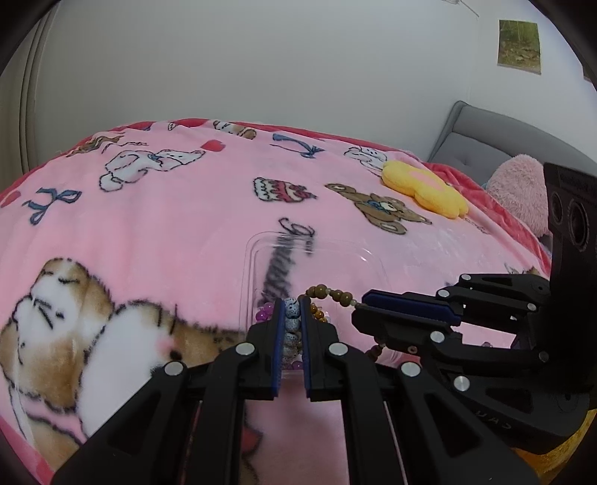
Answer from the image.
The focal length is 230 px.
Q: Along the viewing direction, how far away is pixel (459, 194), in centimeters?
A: approximately 60.0 cm
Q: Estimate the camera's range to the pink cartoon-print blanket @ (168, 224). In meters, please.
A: approximately 0.254 m
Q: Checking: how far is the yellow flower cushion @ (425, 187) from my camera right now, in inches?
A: approximately 21.7 in
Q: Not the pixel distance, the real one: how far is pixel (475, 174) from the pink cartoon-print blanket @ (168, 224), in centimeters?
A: approximately 138.4 cm
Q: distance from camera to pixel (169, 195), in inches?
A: approximately 12.0 in
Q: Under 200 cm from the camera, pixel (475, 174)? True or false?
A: true
